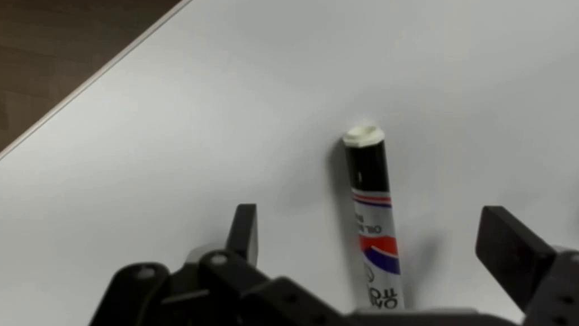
From the camera's point of view, is the marker near (373, 218) more than 7 centimetres away?
Answer: Yes
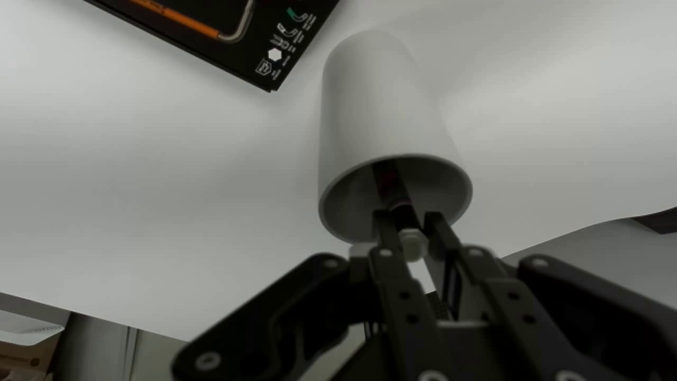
From the camera's point of view, is the point at (101, 133) more than 50 centimetres away?
Answer: No
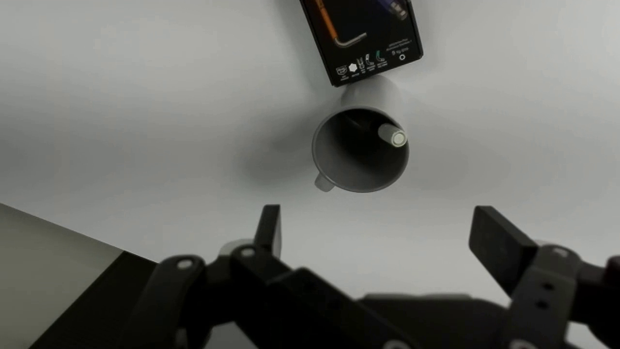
From the camera's point of view, is the marker near (393, 136) more than 50 centimetres away?
Answer: No
